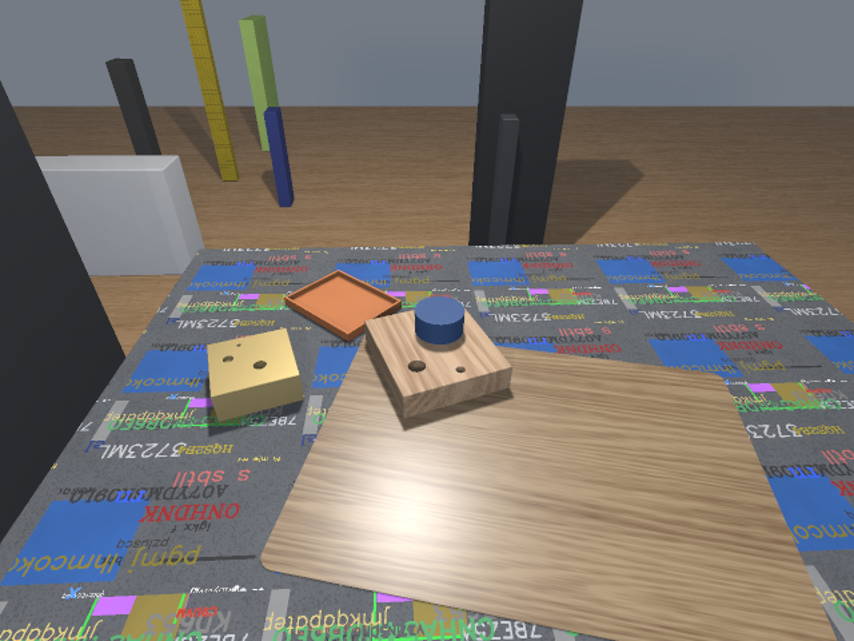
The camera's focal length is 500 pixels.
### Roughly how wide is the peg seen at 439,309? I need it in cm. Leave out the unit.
5.2

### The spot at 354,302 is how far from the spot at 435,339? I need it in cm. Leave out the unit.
15.4

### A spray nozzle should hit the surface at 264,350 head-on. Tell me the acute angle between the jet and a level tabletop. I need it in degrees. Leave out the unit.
90

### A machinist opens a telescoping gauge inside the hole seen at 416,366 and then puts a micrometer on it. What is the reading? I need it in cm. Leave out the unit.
1.8

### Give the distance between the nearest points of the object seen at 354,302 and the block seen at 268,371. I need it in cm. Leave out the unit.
5.3

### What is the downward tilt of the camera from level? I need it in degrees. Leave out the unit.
36

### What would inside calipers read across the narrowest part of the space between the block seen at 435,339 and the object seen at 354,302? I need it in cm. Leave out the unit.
1.5

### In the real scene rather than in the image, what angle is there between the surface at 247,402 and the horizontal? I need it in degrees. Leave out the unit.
90

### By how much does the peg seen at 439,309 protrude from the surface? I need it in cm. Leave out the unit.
2.5

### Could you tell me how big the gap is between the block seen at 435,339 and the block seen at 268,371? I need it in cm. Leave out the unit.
8.1

